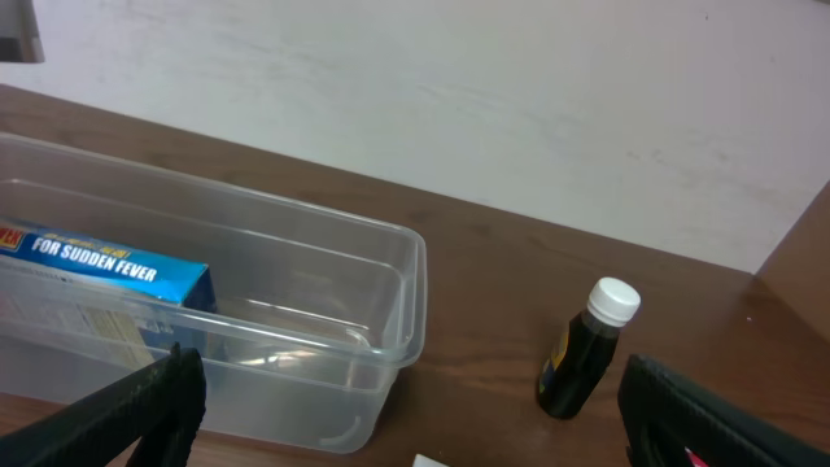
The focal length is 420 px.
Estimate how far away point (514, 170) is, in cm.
59.7
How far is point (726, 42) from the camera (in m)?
0.508
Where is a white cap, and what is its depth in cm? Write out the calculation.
Location: (615, 297)
Edges: (603, 322), (623, 282)
Apparent size = sqrt((623 - 603)^2 + (322 - 282)^2) = 45 px
Physical size ≈ 3.0 cm
Depth = focal length * physical size / apparent size = 420 * 3.0 / 45 = 28.0 cm
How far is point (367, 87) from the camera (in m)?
0.550
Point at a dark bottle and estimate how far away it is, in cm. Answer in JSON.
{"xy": [575, 367], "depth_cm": 29.8}
